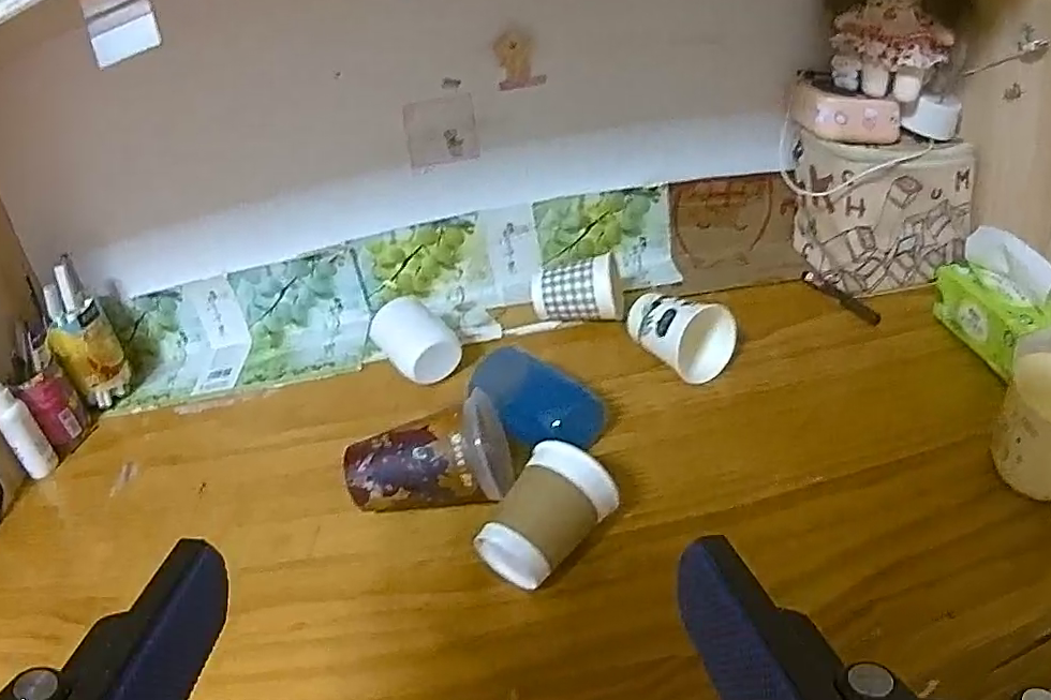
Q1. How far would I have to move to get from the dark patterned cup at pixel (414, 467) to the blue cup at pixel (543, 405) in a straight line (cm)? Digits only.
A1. 11.5

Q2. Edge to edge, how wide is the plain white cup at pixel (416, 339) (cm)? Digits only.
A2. 6.6

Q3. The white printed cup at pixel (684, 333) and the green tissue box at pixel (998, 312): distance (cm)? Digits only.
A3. 31.0

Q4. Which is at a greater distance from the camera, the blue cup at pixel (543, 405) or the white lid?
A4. blue cup

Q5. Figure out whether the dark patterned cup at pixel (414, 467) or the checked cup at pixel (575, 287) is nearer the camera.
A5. dark patterned cup

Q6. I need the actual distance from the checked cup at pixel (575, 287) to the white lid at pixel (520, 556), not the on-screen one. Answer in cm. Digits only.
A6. 33.1

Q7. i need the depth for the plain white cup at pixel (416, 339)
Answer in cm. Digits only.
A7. 63.3

